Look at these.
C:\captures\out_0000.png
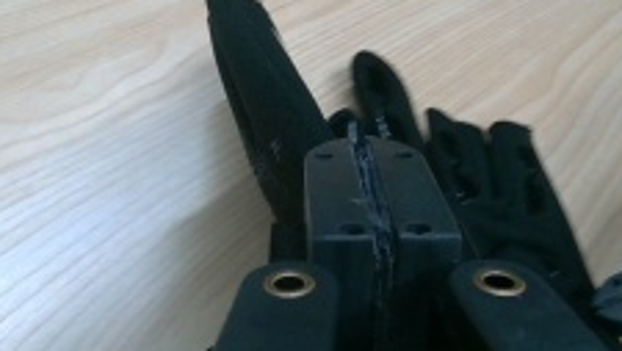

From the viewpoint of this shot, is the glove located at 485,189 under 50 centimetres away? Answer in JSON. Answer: {"estimate": true}
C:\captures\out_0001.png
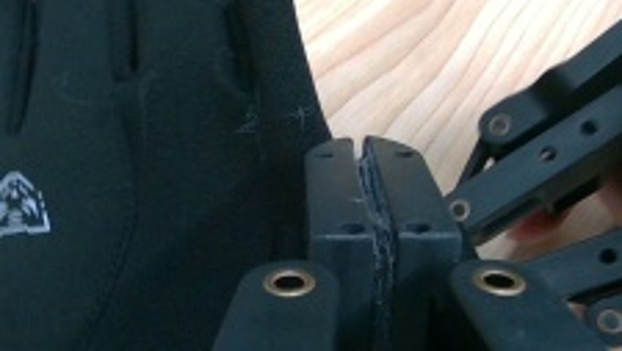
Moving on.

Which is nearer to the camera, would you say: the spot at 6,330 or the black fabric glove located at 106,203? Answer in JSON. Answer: {"estimate": "spot at 6,330"}
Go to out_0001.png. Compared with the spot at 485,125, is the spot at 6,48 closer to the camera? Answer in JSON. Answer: {"estimate": false}
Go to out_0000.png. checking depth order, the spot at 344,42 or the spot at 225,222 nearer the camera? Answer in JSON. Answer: {"estimate": "spot at 225,222"}
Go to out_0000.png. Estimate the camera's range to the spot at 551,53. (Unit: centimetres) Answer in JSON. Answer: {"estimate_cm": 32.0}
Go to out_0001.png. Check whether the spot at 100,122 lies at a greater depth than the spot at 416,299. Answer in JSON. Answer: {"estimate": true}
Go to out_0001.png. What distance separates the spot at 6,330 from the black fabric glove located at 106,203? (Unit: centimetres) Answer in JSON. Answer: {"estimate_cm": 4.3}
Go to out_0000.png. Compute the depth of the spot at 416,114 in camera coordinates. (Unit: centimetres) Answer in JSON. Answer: {"estimate_cm": 23.8}
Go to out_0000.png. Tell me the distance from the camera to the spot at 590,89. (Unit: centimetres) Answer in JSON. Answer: {"estimate_cm": 31.2}
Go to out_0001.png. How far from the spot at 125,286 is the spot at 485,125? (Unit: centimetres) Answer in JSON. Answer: {"estimate_cm": 9.7}
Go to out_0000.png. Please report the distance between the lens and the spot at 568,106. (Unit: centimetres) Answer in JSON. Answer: {"estimate_cm": 29.9}
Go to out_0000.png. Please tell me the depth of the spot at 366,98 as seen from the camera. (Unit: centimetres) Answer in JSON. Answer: {"estimate_cm": 23.9}
